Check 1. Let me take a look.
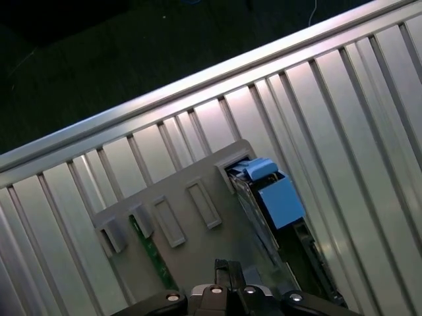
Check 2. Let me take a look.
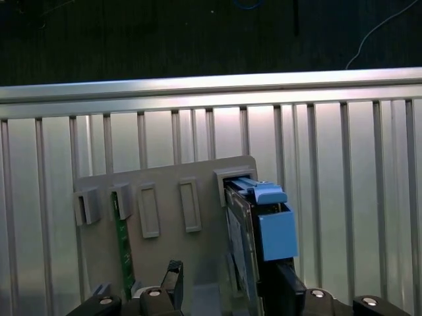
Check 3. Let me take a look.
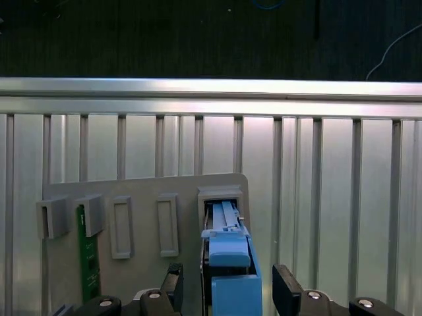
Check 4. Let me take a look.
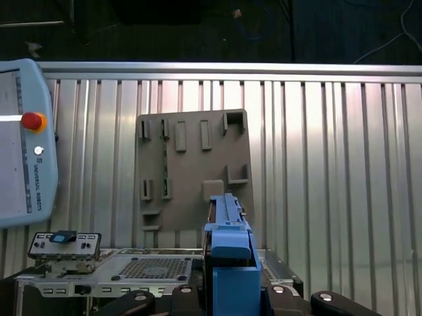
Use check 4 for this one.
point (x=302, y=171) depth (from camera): 19.5 inches
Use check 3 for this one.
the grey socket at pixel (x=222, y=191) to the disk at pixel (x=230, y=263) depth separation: 4.4 inches
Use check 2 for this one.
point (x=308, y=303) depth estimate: 3.8 inches
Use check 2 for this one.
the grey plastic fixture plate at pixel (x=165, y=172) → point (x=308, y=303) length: 8.7 inches
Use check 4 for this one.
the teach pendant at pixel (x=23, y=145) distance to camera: 17.8 inches
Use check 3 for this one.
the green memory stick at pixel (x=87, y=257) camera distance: 9.6 inches
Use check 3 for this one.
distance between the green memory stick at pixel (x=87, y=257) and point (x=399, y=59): 52.3 inches
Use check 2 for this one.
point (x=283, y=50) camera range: 44.5 inches
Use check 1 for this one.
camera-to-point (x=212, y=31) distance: 44.0 inches
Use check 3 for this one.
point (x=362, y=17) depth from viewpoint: 42.2 inches
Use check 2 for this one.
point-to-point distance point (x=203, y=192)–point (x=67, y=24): 46.3 inches
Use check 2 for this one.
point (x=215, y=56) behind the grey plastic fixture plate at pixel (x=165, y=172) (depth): 32.3 inches
